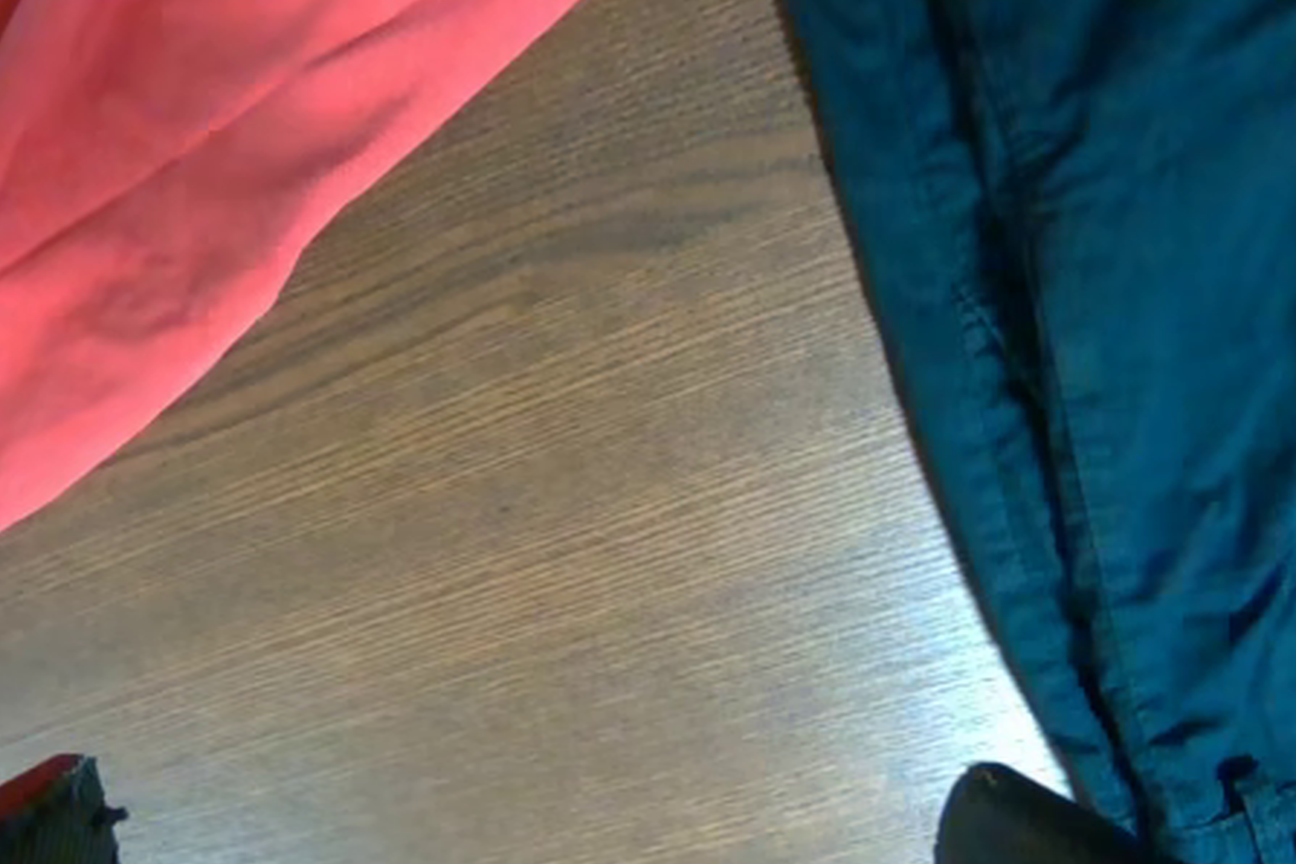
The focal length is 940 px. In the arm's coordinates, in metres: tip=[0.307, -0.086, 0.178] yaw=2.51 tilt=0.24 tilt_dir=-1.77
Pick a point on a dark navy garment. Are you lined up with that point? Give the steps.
Dark navy garment: pixel (1143, 129)
Where the gripper would land: (593, 452)
Offset right in the picture: about 0.132 m
Offset up in the picture: about 0.088 m
Picture right, in the arm's axes = (cos(yaw), sin(yaw)) = (cos(2.51), sin(2.51)) = (-0.807, 0.590)
Picture up, in the arm's axes = (-sin(yaw), cos(yaw)) = (-0.590, -0.807)
Move = offset right * picture right + offset up * picture up = 0.132 * (-0.807, 0.590) + 0.088 * (-0.590, -0.807) = (-0.158, 0.007) m
Goal = tip + move = (0.307, -0.086) + (-0.158, 0.007) = (0.149, -0.079) m
Length of the move = sqrt((-0.158)^2 + 0.007^2) = 0.158 m
Lined up (within 0.02 m)? 0.158 >= 0.02, so no
